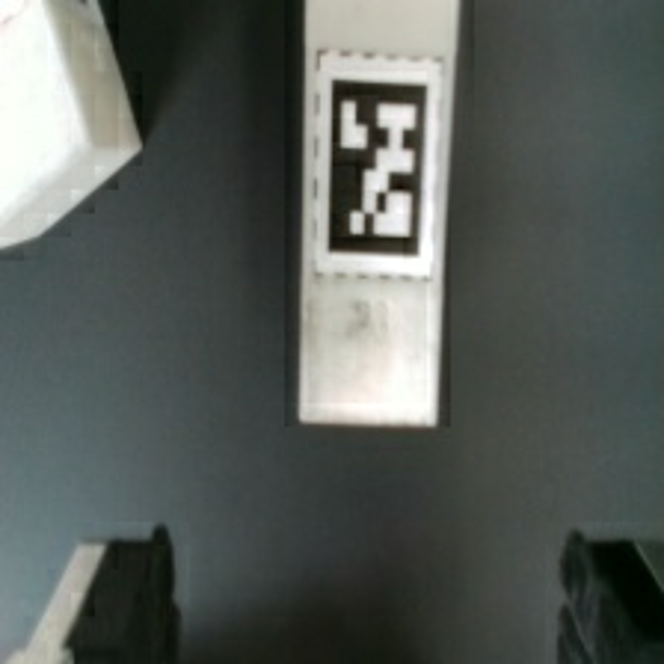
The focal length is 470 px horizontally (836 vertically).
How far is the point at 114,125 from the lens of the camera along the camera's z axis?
0.345 ft

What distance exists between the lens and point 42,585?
130 mm

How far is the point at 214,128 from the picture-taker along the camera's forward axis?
121mm

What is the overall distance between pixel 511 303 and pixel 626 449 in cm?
4.4

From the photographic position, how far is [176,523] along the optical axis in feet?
0.430

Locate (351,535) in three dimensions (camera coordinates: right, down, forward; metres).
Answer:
(0.004, 0.034, 0.135)

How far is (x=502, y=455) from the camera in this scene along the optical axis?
136 millimetres

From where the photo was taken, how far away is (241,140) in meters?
0.122

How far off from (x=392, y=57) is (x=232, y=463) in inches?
2.97

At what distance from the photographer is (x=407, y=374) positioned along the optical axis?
98mm

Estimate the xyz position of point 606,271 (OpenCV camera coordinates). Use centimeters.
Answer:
(7.6, -0.9, 13.3)

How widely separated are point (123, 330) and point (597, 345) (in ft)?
0.432

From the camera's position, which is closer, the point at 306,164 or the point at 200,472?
the point at 306,164

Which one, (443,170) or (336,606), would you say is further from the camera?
(336,606)

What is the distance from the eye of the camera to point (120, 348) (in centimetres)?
12.5

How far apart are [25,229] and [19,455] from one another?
0.131ft

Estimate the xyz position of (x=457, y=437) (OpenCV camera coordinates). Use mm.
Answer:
(35, 18, 134)

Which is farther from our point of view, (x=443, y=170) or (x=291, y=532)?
(x=291, y=532)

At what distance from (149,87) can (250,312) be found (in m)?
0.041

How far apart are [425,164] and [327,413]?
0.035 meters

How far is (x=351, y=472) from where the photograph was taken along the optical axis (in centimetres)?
13.3
